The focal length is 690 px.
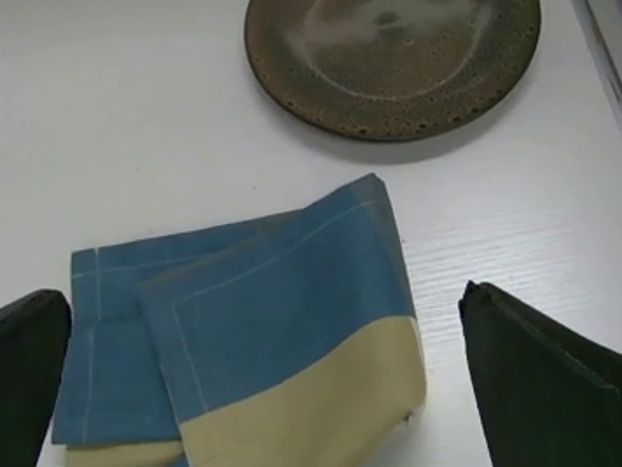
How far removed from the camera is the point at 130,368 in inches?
18.75

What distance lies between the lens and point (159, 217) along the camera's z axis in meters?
0.541

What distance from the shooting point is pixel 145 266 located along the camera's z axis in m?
0.523

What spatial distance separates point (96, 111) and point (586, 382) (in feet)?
1.835

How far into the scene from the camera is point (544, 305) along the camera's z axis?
0.481 meters

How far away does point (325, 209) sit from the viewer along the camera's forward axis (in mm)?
487

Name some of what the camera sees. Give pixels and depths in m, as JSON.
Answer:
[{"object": "dark brown plate", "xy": [392, 21], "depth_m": 0.582}, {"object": "folded blue-and-tan placemat", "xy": [250, 362], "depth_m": 0.459}]

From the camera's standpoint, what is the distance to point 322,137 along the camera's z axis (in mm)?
555

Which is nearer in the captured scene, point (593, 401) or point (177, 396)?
point (593, 401)

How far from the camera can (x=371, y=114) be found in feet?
1.770

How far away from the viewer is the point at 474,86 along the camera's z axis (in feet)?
1.757

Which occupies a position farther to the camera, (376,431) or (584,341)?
(376,431)

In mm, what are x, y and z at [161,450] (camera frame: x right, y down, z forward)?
(-99, 143, 456)

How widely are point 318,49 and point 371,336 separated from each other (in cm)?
26.8

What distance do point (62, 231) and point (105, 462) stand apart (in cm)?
18.8

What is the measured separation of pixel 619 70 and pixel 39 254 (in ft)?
1.590

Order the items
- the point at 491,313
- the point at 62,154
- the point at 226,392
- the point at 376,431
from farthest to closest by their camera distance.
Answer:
the point at 62,154 → the point at 226,392 → the point at 376,431 → the point at 491,313

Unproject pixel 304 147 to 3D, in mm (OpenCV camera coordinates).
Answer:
(-5, -69, 553)
